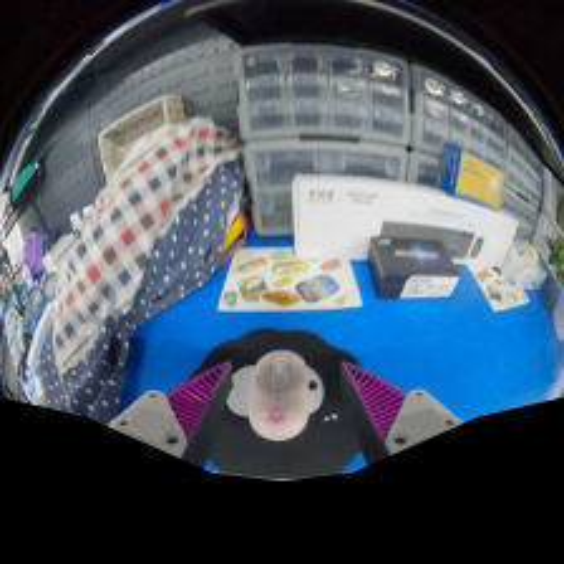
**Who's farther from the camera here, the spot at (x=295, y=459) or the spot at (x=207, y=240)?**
spot at (x=207, y=240)

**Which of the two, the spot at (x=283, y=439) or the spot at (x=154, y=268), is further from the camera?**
spot at (x=154, y=268)

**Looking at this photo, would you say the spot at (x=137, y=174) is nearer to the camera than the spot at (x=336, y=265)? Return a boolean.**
true

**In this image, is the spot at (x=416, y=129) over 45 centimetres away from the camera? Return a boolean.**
false

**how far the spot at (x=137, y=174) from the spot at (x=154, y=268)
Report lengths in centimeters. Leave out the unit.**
14.8

